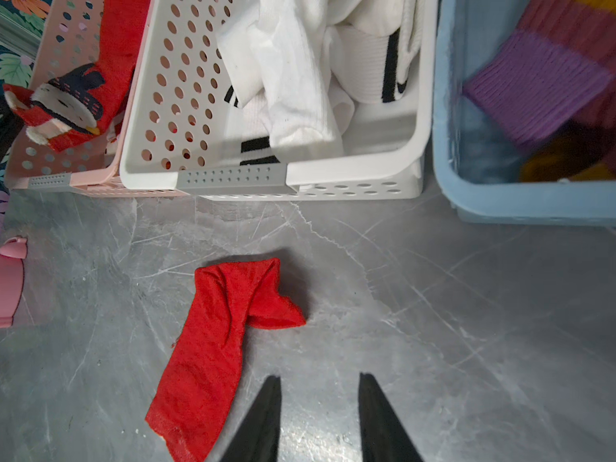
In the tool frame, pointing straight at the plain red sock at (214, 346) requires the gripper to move down.
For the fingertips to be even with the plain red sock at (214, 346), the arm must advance 4.1 in.
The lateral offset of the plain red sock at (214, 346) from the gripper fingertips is 3.3 in left.
